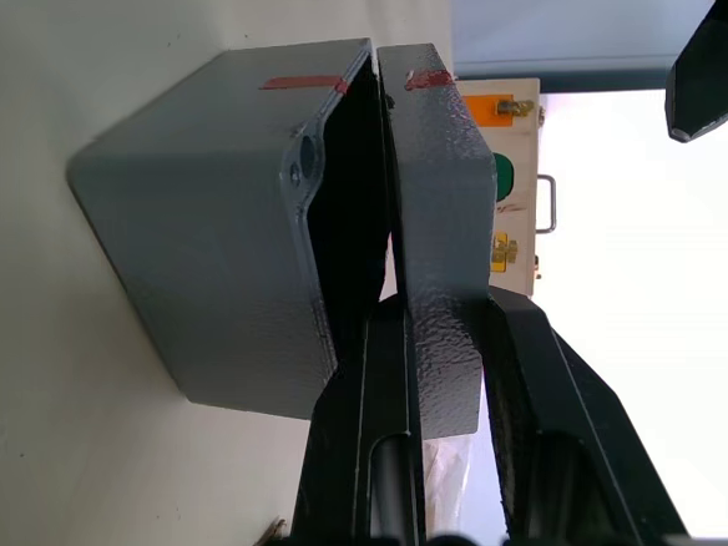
quick check: the spot at pixel (141,120) or the spot at pixel (421,511) closer to cam?
The spot at pixel (421,511) is closer.
quick check: the spot at pixel (134,415) or the spot at pixel (372,372) closer to cam?
The spot at pixel (372,372) is closer.
If I drew a straight line from the box seen at (217,229) to the lid seen at (440,203), how long would it be (m)?
Just about 0.038 meters.
Work out how far the spot at pixel (134,415) is from the spot at pixel (182,215). (in m)
My estimate is 0.048 meters.
Compute the depth of the box seen at (217,229) in camera coordinates. (in m)
0.082 meters, roughly.
How much distance separates the camera from the lid seen at (440,203) (m)?
About 0.083 meters.
What distance separates the spot at pixel (132,33) from the camera (m)?
Its depth is about 0.096 meters.
Give me the range from the camera to the spot at pixel (436,211). (in m)
0.084 meters from the camera.
